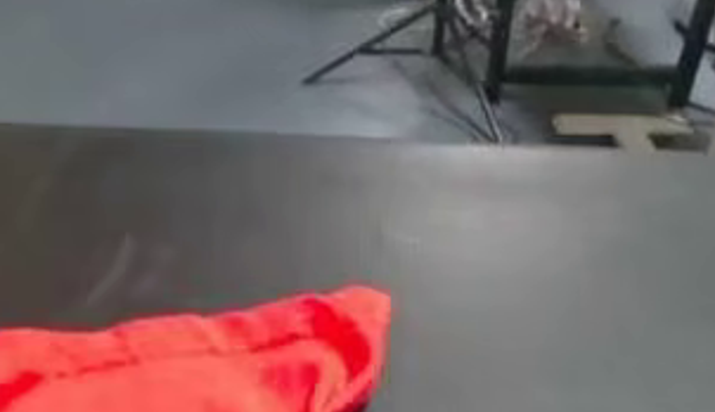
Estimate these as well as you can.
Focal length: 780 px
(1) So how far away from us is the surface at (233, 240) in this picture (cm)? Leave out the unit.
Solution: 30.3
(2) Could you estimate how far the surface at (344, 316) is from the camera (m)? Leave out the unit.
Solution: 0.244
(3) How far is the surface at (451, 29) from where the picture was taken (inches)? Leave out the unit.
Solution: 94.1
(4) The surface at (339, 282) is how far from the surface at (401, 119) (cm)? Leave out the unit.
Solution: 182.0
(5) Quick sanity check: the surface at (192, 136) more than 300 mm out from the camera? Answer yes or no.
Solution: yes
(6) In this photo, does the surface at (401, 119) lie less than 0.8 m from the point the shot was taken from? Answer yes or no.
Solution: no
